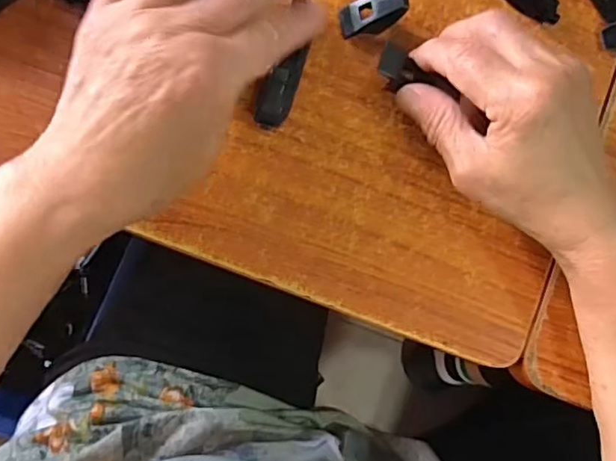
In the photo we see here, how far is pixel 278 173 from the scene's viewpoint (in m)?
0.338

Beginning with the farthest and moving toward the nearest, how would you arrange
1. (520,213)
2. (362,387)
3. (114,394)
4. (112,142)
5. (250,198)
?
1. (362,387)
2. (114,394)
3. (250,198)
4. (520,213)
5. (112,142)

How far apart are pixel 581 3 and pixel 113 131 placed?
29.1cm

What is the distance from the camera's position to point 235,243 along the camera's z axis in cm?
33.1

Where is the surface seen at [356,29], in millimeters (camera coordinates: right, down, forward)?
(28, -115, 343)

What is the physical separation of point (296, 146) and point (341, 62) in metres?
0.057

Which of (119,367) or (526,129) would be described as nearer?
(526,129)

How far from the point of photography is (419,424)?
2.989ft

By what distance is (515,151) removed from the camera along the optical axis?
0.927ft

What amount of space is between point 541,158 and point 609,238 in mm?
54

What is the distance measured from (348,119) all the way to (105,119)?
13.7 centimetres

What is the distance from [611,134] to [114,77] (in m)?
0.283

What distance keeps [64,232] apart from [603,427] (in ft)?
0.970

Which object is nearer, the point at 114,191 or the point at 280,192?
the point at 114,191

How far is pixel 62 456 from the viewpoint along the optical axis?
37.5cm

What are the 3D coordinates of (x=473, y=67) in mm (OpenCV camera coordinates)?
(81, -80, 288)

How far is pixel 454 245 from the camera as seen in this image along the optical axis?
13.40 inches

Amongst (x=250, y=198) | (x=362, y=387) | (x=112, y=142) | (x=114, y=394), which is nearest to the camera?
(x=112, y=142)

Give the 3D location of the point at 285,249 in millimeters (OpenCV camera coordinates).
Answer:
(-12, 11, 333)

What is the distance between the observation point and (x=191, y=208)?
33.2 cm

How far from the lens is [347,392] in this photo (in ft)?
3.053

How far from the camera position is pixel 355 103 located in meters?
0.345

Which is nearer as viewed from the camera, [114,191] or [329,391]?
[114,191]
